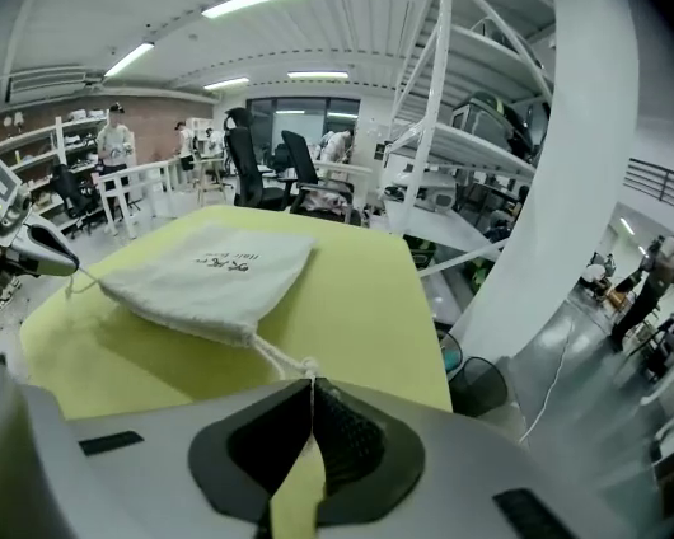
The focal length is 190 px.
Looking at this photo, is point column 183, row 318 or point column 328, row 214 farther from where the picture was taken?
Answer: I'd go with point column 328, row 214.
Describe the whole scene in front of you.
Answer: A pale drawstring bag with dark printing lies on a yellow tabletop, with its cords held by your gripper and another one at the left. Behind it is a bright workshop or lab with black office chairs, white shelving and a large white pillar. Several people are in the background, and there are strip lights on the ceiling.
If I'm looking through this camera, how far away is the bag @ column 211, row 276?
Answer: 238 millimetres or so.
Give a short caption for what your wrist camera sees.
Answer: Robot grippers holding a drawstring pouch's cords
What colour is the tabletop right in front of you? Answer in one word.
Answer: Yellow
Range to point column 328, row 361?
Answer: Depth: 181 millimetres.
